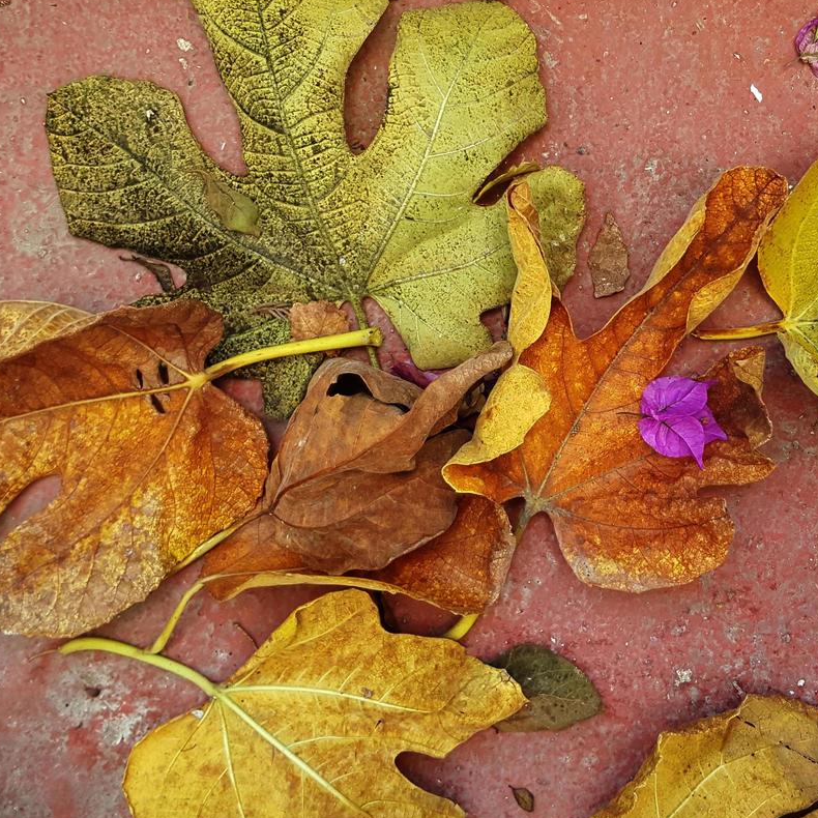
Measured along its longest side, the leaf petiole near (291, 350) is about 6 cm.
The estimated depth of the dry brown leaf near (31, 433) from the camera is 39 cm.
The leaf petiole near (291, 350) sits 40 cm from the camera.
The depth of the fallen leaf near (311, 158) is 40 cm.
